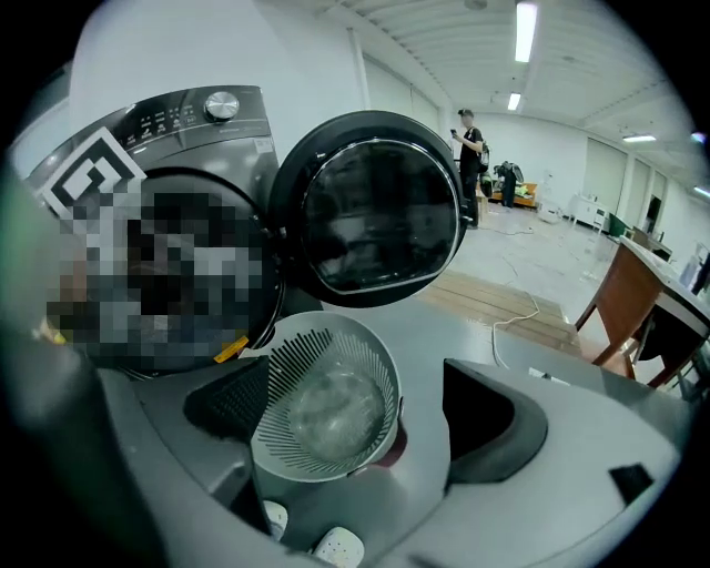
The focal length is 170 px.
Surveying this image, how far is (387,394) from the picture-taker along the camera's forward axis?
1.106 feet

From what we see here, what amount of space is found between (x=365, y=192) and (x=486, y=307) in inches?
36.81

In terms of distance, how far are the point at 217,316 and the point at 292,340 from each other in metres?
0.20

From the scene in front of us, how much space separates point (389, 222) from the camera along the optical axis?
322mm

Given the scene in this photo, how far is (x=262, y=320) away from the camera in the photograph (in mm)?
411

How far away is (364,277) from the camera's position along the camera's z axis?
1.211 ft

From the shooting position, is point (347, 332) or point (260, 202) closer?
point (260, 202)

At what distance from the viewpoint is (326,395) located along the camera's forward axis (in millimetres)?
487

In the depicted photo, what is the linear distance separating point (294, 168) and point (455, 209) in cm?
33.7

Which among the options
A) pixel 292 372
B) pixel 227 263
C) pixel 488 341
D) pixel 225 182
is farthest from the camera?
pixel 488 341

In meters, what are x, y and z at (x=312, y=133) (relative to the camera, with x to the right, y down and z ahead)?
(-0.074, -0.262, 0.235)

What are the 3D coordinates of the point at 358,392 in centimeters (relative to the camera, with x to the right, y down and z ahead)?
(1.5, 36.0, 48.4)

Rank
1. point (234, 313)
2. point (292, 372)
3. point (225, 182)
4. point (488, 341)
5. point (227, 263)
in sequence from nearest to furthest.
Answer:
point (225, 182)
point (227, 263)
point (234, 313)
point (292, 372)
point (488, 341)

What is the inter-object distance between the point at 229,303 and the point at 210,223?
0.596 ft

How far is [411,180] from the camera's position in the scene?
0.28 m

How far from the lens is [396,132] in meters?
0.24

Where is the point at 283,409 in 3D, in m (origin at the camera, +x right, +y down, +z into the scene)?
(-0.209, 0.380, 0.400)

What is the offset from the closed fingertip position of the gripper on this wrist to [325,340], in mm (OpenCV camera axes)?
(-75, 115, 352)

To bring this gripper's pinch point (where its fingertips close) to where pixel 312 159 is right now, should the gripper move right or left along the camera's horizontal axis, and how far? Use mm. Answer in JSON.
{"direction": "left", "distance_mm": 66}

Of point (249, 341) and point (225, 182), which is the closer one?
point (225, 182)

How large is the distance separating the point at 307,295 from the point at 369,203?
1.106 feet

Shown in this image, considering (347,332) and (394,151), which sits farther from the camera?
(347,332)

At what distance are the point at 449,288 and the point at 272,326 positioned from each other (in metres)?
1.01

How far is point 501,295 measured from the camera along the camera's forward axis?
894 mm

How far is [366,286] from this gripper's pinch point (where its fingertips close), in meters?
0.27

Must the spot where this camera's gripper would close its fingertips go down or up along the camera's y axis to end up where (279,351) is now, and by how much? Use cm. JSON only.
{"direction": "down", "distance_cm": 13.9}

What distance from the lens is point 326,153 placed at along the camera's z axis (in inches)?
9.73
